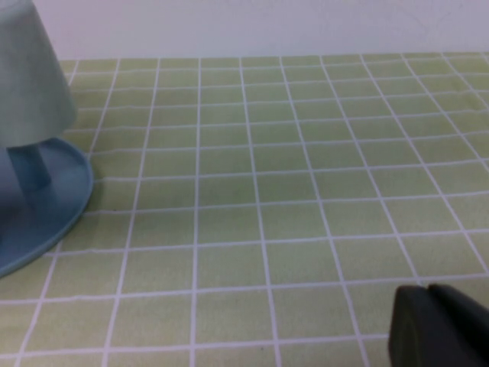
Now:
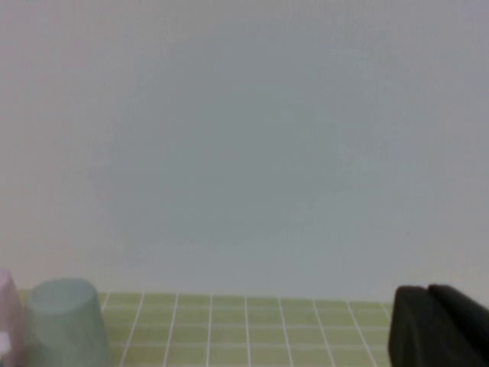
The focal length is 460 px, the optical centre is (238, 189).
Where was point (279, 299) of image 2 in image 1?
[280, 58]
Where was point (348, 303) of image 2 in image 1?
[361, 57]
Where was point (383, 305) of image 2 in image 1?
[402, 54]
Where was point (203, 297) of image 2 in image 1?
[191, 60]
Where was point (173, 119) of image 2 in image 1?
out of view
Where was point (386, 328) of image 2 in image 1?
[406, 78]
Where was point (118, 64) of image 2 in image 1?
out of view
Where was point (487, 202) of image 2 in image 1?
out of view
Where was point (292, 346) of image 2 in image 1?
[296, 102]
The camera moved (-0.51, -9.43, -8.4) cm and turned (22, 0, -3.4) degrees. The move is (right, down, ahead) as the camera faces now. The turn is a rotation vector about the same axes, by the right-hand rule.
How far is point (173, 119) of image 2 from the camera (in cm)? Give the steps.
In image 1: out of view, so can't triangulate
Depth ≈ 58.4 cm
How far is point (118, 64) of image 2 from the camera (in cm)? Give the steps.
In image 1: out of view, so can't triangulate
Depth ≈ 55.8 cm
